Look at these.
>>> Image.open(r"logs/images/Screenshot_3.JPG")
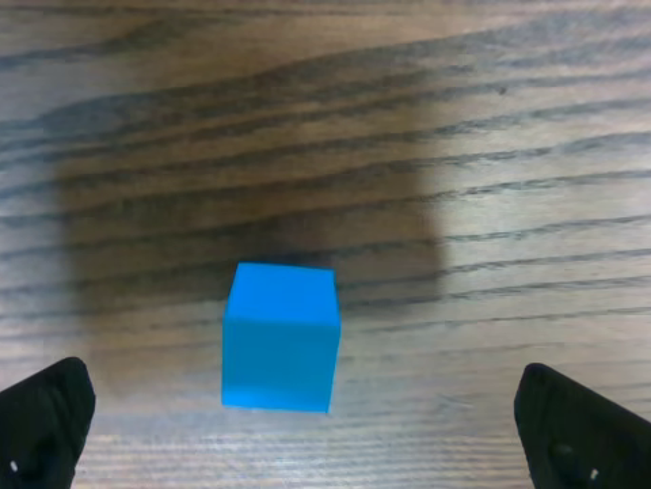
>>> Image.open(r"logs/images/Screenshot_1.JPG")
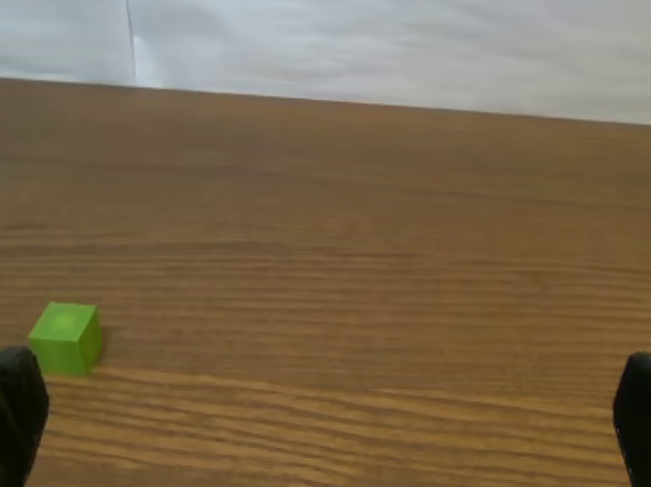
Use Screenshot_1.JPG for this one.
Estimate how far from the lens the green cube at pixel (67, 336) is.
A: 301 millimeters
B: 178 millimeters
A

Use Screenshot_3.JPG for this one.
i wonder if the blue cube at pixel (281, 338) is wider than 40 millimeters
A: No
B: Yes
A

